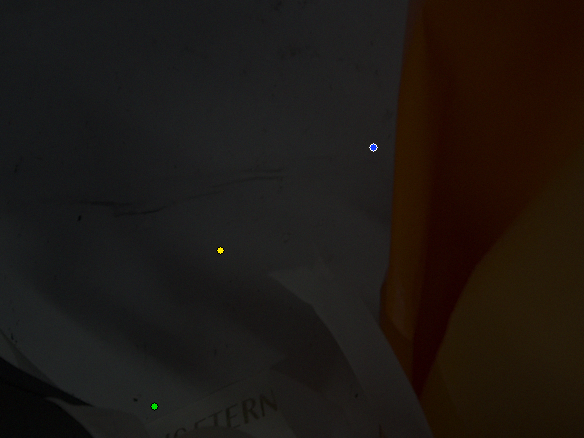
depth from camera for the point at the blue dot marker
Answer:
0.185 m
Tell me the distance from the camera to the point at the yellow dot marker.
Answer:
0.203 m
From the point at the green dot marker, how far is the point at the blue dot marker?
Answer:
0.151 m
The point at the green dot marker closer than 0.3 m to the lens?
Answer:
yep
